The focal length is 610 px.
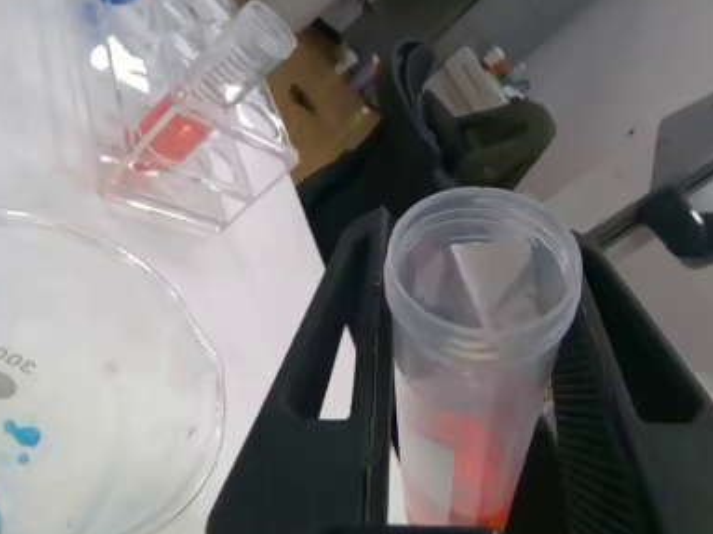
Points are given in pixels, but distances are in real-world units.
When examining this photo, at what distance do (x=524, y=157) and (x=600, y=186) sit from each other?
69.5cm

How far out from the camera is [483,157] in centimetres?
249.5

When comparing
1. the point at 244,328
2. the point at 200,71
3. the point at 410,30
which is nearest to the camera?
the point at 200,71

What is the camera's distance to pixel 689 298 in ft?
8.988

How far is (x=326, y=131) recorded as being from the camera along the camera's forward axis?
2653 mm

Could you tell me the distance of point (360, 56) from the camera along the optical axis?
11.187ft

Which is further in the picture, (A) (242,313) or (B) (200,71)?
(A) (242,313)

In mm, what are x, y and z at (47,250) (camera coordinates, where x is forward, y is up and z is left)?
(154, 4, 74)

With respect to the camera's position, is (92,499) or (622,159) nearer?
(92,499)

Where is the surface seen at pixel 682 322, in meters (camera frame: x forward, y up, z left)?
(2.751, -0.269, -1.568)

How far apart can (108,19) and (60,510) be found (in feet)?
1.069

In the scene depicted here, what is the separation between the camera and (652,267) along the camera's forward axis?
286.7 centimetres

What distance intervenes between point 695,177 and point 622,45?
5.813ft

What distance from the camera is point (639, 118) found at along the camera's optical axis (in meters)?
3.050

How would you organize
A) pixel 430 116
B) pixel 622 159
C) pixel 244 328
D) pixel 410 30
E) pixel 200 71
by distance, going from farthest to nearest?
pixel 410 30 > pixel 430 116 > pixel 622 159 > pixel 244 328 > pixel 200 71

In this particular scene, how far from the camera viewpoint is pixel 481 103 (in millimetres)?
3096

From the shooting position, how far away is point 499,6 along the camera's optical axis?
312.6cm

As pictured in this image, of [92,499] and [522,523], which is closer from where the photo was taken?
[92,499]

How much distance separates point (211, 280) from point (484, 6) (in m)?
3.152

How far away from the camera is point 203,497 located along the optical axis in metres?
0.266

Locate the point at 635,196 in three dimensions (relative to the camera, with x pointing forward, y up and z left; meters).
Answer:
(1.726, 0.211, -0.835)

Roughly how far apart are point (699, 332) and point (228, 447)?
2.942 metres

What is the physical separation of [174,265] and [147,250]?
16 mm
